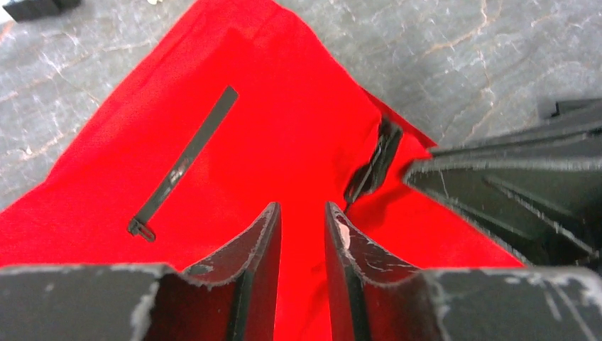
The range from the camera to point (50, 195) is 30 centimeters.
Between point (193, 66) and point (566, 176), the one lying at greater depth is point (193, 66).
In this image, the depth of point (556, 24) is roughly 33 centimeters.
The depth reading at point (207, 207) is 31 centimeters.
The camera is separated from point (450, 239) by 30 centimeters.
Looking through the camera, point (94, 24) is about 34 centimeters away.
